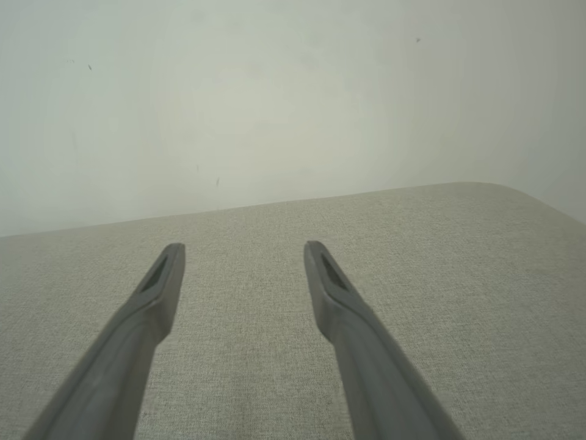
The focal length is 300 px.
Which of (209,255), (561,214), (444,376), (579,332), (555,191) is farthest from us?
(555,191)

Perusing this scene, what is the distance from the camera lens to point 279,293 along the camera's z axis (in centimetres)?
26.7

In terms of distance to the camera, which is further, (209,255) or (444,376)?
(209,255)

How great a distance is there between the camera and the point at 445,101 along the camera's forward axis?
0.590 meters

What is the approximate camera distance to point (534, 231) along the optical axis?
340mm

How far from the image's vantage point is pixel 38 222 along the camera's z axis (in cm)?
62.4

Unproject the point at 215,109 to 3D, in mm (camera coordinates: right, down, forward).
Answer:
(-145, -207, 566)

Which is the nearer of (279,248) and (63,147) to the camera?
(279,248)

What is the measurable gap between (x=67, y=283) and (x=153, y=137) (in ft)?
1.188

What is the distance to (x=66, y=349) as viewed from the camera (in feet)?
0.725

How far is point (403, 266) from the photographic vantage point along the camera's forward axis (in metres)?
0.292

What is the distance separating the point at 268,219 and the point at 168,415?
271mm

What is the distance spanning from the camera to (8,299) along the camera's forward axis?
0.281 meters

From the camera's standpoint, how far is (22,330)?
0.240m

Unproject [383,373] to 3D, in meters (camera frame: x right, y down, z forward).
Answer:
(0.019, 0.032, 0.063)

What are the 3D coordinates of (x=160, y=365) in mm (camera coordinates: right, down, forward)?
(-98, 109, 205)

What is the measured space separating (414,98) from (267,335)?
530 millimetres

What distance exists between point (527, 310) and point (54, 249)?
53.2 centimetres

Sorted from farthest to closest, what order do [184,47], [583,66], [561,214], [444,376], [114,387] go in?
[583,66]
[184,47]
[561,214]
[444,376]
[114,387]

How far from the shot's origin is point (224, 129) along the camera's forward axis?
0.581 metres

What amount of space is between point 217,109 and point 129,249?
327mm

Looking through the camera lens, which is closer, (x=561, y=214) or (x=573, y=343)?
(x=573, y=343)

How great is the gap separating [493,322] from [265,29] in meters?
0.531
